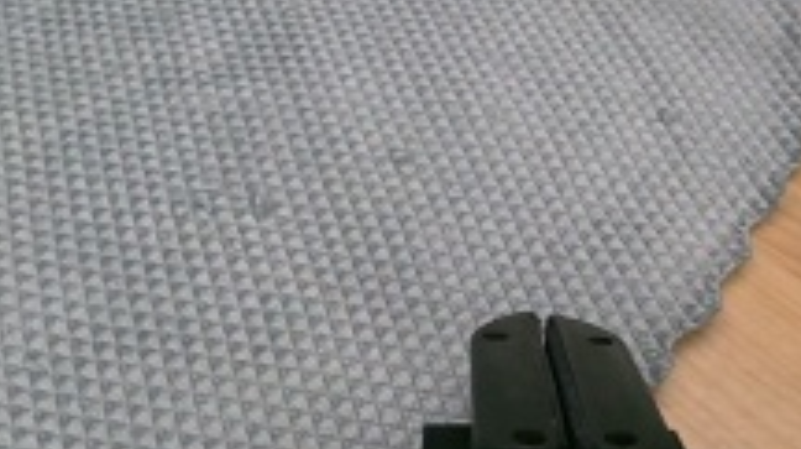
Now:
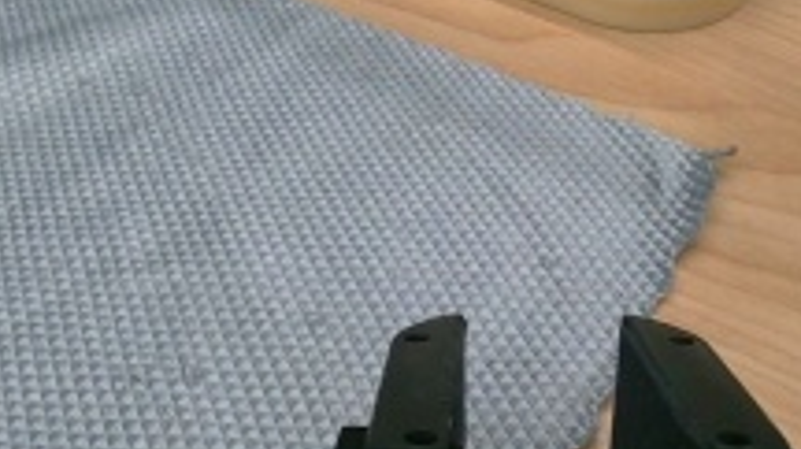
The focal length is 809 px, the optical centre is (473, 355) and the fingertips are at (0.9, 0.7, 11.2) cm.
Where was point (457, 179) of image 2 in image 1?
[567, 13]
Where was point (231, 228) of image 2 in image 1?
[308, 44]
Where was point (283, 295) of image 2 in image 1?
[366, 125]
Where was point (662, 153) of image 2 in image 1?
out of view
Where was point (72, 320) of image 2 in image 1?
[127, 134]
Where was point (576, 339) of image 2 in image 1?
[696, 206]
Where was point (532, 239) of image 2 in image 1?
[649, 88]
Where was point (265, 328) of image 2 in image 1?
[344, 161]
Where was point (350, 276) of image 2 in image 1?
[442, 111]
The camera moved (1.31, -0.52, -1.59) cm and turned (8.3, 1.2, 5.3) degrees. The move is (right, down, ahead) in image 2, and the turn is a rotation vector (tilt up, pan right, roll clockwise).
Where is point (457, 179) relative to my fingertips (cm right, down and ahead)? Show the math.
Match in image 1: (567, 13)
Lens distortion: small
Corrected for the turn = (567, 13) rotated by (-8.3, -1.2, -5.3) degrees = (521, 138)
Disparity in x = 521 - 457 = 64 px
Pixels from centre = 521 - 473 = 48 px
Depth = (focal length · move right - pixels from centre · move ahead) / disparity = (809 · 1.31 - 48 · (-1.59)) / 64 = (1059.79 - (-76.32)) / 64 = 1136.11 / 64 = 17.8 cm
Right of the camera = (x - centre x) · depth / focal length = (457 - 473) · 17.8 / 809 = -0.4 cm
Down from the camera = (y - centre y) · depth / focal length = (179 - 355) · 17.8 / 809 = -3.9 cm
Offset = (right, down, depth) - fingertips = (-0.4, -3.9, 17.8) - (0.9, 0.7, 11.2) = (-1.3, -4.6, 6.6) cm
Would closing now pinch that exact spot? no
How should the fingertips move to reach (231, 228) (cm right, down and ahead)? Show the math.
Match in image 1: (308, 44)
Lens distortion: small
Corrected for the turn = (308, 44) rotated by (-8.3, -1.2, -5.3) degrees = (276, 187)
Disparity in x = 276 - 231 = 45 px
Pixels from centre = 276 - 473 = -197 px
Depth = (focal length · move right - pixels from centre · move ahead) / disparity = (809 · 1.31 - (-197) · (-1.59)) / 45 = (1059.79 - 313.23) / 45 = 746.56 / 45 = 16.6 cm
Right of the camera = (x - centre x) · depth / focal length = (231 - 473) · 16.6 / 809 = -5.0 cm
Down from the camera = (y - centre y) · depth / focal length = (228 - 355) · 16.6 / 809 = -2.6 cm
Offset = (right, down, depth) - fingertips = (-5.0, -2.6, 16.6) - (0.9, 0.7, 11.2) = (-5.9, -3.3, 5.4) cm
Would closing now pinch that exact spot? no
